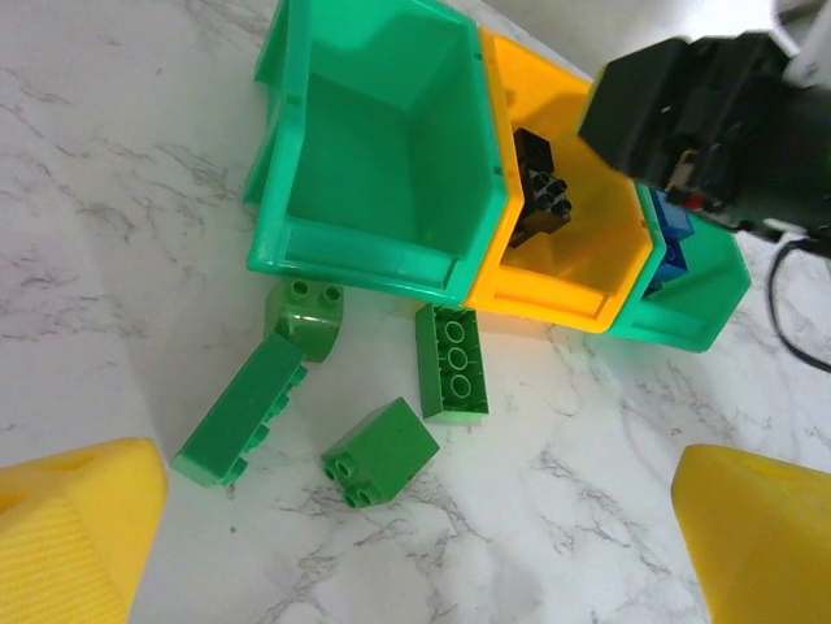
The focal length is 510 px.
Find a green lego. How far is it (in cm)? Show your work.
Position in the image: (387, 447)
Edges: (343, 489), (421, 422)
Size in pixels = √((421 - 343)² + (489 - 422)²) = 103 px
True size ≈ 4.8 cm
Distance from the camera = focal length × true size / size in pixels = 510 × 4.8 / 103 = 23.8 cm
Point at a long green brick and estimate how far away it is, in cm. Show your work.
Position in the image: (451, 369)
Edges: (445, 307), (456, 422)
Size in pixels = √((456 - 445)² + (422 - 307)²) = 116 px
True size ≈ 6.7 cm
Distance from the camera = focal length × true size / size in pixels = 510 × 6.7 / 116 = 29.5 cm
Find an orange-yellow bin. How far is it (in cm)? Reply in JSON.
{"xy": [599, 241], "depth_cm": 35.5}
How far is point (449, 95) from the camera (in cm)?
32.0
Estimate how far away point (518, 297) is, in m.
0.307
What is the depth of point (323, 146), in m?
0.322
